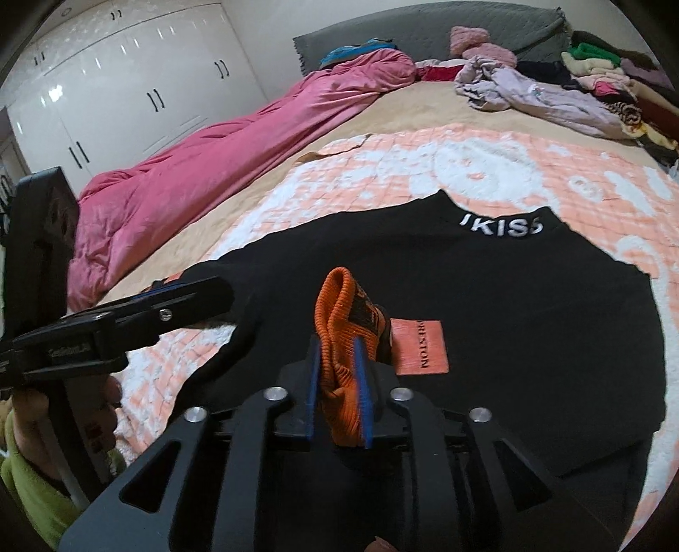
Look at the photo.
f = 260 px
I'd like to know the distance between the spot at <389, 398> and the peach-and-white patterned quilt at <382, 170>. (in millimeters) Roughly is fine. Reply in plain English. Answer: ~414 millimetres
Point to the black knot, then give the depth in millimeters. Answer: I don't see the black knot anywhere in the frame.
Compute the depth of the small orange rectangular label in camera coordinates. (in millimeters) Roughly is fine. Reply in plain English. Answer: About 184 millimetres from the camera.
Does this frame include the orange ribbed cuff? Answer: Yes
